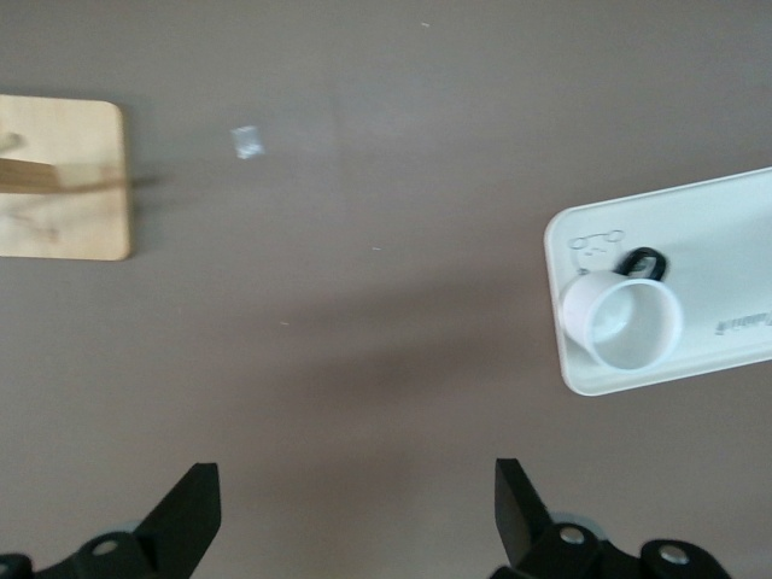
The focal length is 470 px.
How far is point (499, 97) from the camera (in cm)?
48.4
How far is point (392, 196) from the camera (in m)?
0.499
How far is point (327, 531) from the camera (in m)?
0.572
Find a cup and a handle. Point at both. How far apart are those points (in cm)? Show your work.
Cup: at (623, 316), depth ≈ 52.5 cm
Handle: at (633, 262), depth ≈ 50.0 cm
Difference across the image ≈ 6.0 cm
Depth difference = 52.5 − 50.0 = 2.5 cm
Total distance = √(difference across the image² + depth difference²) = √(6.0² + 2.5²) = 6.5 cm
